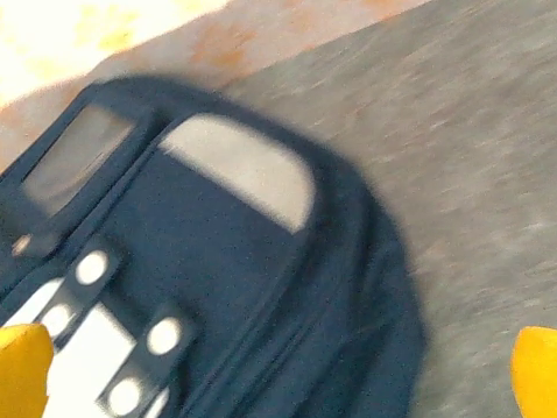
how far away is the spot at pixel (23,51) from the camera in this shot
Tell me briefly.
Roughly 36.3 centimeters.
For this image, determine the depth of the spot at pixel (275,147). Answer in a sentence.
I'd say 24.6 centimeters.
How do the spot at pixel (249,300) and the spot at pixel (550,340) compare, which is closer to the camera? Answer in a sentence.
The spot at pixel (550,340) is closer to the camera.
